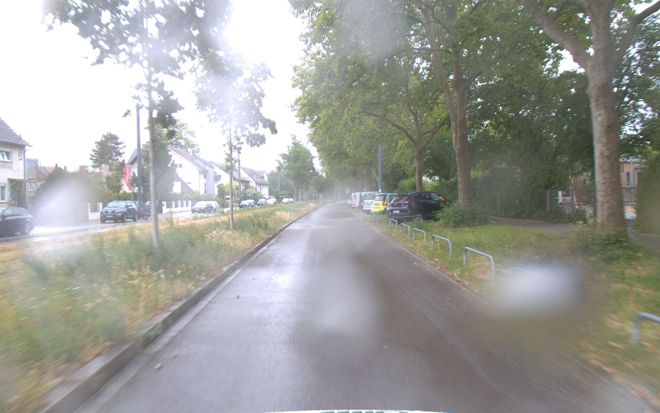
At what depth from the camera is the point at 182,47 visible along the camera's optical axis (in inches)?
362

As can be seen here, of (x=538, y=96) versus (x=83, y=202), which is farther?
(x=83, y=202)

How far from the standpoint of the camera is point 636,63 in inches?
741

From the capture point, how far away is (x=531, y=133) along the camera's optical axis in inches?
972

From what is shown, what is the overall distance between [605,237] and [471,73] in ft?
41.1

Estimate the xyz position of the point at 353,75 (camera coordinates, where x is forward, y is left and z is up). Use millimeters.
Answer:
(22471, -931, 5023)

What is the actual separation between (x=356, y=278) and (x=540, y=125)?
16453 millimetres

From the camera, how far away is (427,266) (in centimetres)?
1173

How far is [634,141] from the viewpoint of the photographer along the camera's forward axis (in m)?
19.8

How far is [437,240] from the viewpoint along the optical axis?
15.5 m

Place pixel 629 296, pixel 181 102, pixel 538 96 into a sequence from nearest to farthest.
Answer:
pixel 629 296 → pixel 181 102 → pixel 538 96

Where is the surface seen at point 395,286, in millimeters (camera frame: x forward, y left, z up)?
(9257, -1079, -1267)

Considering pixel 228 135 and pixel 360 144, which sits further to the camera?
pixel 360 144

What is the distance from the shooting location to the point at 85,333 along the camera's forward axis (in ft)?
16.1

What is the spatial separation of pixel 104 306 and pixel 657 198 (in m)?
15.3

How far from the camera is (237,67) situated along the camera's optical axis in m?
16.8

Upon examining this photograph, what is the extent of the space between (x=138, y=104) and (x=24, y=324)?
4.77m

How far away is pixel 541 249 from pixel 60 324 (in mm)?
10597

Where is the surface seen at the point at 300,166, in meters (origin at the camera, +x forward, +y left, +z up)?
(50.18, 2.68, 3.38)

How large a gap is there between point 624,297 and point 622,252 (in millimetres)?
4419

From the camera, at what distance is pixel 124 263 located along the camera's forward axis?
9.01m

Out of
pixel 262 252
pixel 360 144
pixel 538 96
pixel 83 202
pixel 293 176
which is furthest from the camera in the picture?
pixel 293 176

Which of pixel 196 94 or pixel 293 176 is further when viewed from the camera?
pixel 293 176
